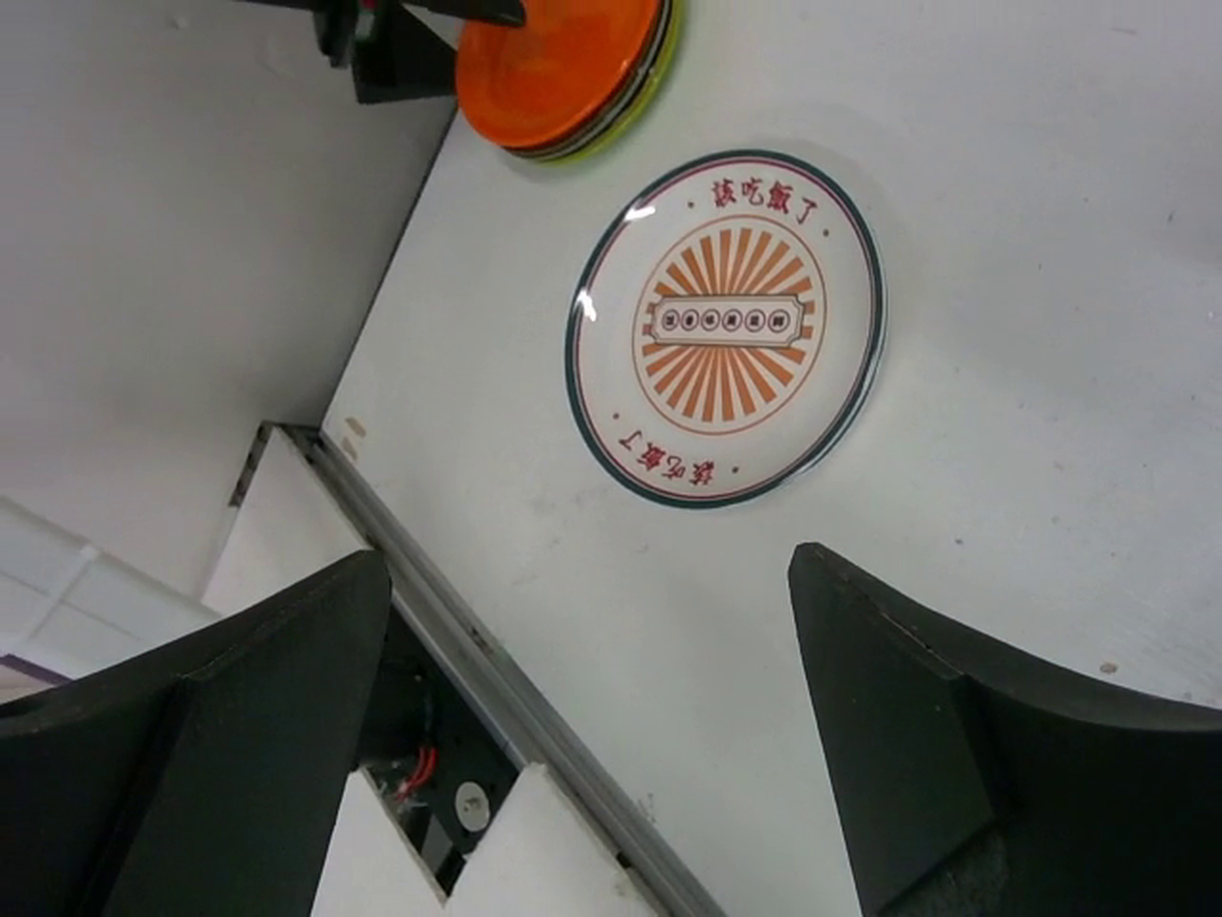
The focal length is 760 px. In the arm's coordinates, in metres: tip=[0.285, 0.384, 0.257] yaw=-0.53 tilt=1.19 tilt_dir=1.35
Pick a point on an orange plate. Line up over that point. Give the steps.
Orange plate: pixel (531, 85)
Spot straight below the gripper: (926, 589)
Gap right in the picture ≈ -0.187 m
Gap up in the picture ≈ 0.309 m
Picture right, in the arm's axes = (cos(yaw), sin(yaw)) = (cos(-0.53), sin(-0.53)) = (0.863, -0.506)
Picture up, in the arm's axes = (-sin(yaw), cos(yaw)) = (0.506, 0.863)
Move = gap right × picture right + gap up × picture up = -0.187 × (0.863, -0.506) + 0.309 × (0.506, 0.863) = (-0.005, 0.361) m
New position = tip + move = (0.285, 0.384) + (-0.005, 0.361) = (0.280, 0.745) m
Distance to move = √((-0.005)² + 0.361²) = 0.361 m
Lined up before moving (within 0.02 m)? 0.361 ≥ 0.02, so no
